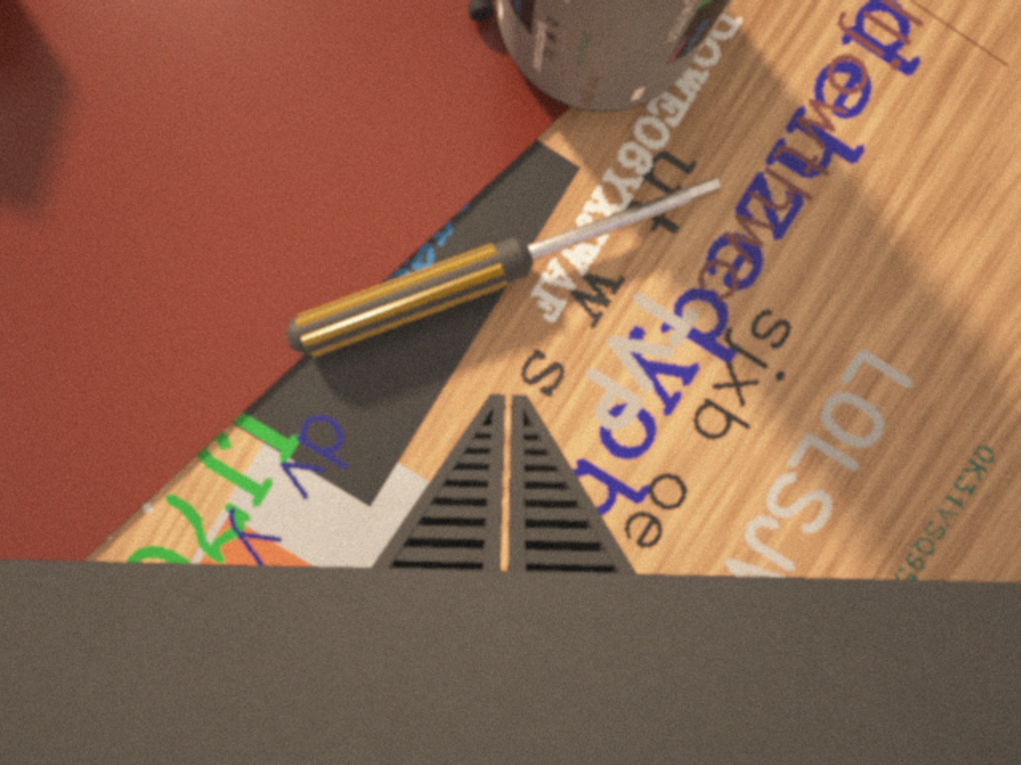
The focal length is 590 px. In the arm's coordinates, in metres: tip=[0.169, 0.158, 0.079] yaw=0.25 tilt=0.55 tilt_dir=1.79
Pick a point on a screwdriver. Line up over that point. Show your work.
Screwdriver: pixel (460, 279)
Spot straight below the gripper: (503, 392)
Offset right in the picture ≈ -0.014 m
Offset up in the picture ≈ 0.035 m
Picture right, in the arm's axes = (cos(yaw), sin(yaw)) = (cos(0.25), sin(0.25)) = (0.969, 0.247)
Picture up, in the arm's axes = (-sin(yaw), cos(yaw)) = (-0.247, 0.969)
Move = offset right · picture right + offset up · picture up = -0.014 · (0.969, 0.247) + 0.035 · (-0.247, 0.969) = (-0.022, 0.030) m
New position = tip + move = (0.169, 0.158) + (-0.022, 0.030) = (0.147, 0.188) m
Length of the move = √((-0.022)² + 0.030²) = 0.037 m
Already lined up (within 0.02 m)? 0.037 ≥ 0.02, so no
